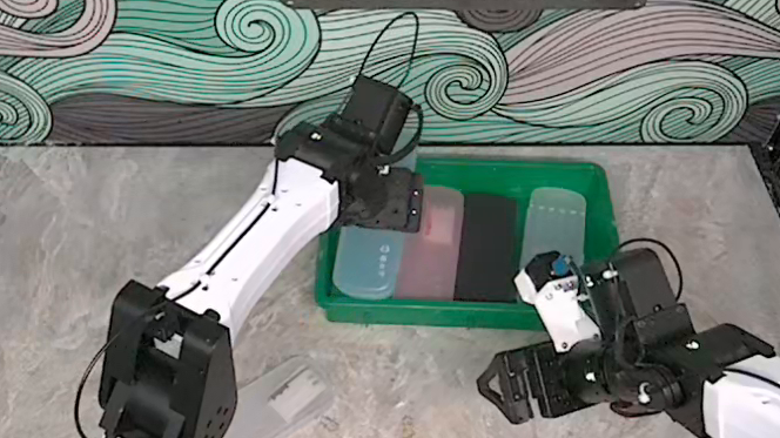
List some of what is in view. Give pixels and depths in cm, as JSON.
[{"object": "black pencil case", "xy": [486, 246], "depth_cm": 110.6}]
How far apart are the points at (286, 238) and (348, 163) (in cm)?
9.8
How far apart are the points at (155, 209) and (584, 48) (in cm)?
62.6
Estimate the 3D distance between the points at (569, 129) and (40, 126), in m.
0.779
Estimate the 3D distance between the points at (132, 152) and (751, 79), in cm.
88.9
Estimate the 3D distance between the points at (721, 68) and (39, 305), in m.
0.964
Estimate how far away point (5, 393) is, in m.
0.983
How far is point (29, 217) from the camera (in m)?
1.160
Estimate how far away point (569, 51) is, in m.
1.163
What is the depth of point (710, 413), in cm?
60.6
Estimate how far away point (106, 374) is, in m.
0.652
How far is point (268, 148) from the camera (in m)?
1.246
